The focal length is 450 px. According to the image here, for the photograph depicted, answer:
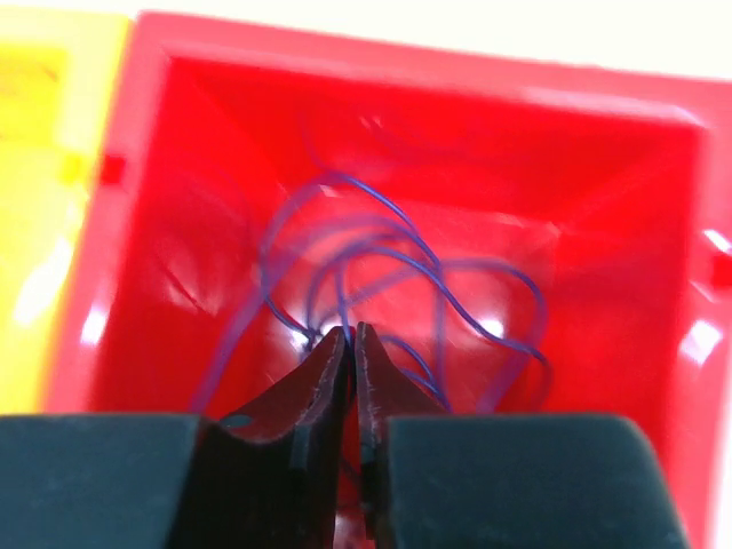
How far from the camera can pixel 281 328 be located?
0.548 ft

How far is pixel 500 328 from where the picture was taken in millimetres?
161

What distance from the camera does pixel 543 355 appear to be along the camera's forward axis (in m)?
0.16

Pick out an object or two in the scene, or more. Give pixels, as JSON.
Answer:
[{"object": "red bin", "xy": [639, 230]}]

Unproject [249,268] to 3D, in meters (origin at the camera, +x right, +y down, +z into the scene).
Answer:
(-0.043, -0.003, 0.165)

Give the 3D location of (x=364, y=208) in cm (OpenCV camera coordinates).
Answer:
(-0.1, -2.5, 16.8)

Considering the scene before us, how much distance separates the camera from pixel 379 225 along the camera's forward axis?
0.17 meters

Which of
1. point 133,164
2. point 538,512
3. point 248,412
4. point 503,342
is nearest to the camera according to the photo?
point 538,512

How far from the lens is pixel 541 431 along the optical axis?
33 millimetres

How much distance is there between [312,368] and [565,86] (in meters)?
0.09

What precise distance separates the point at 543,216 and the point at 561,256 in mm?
15

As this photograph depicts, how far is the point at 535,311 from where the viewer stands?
0.525 feet

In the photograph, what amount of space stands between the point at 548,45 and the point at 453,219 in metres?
0.07

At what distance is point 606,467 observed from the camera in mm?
31

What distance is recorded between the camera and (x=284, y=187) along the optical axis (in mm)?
172

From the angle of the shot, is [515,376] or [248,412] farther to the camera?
[515,376]

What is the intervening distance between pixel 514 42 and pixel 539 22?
1.2 centimetres

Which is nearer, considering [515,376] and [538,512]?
[538,512]
